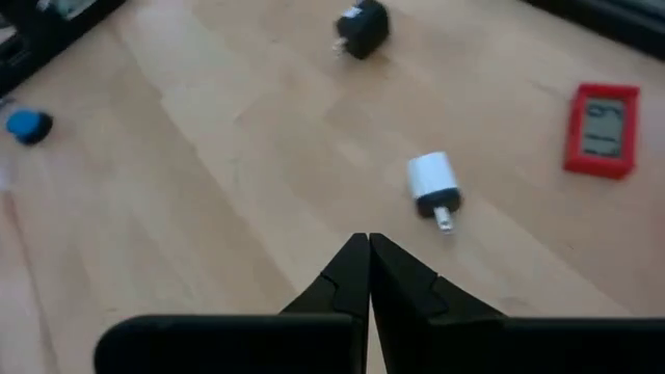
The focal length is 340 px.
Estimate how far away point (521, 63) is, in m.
0.27
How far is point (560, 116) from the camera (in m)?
0.24
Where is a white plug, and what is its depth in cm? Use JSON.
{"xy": [434, 190], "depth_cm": 21.1}
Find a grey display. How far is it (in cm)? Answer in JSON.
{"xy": [606, 109], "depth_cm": 22.2}
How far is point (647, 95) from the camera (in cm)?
23.1
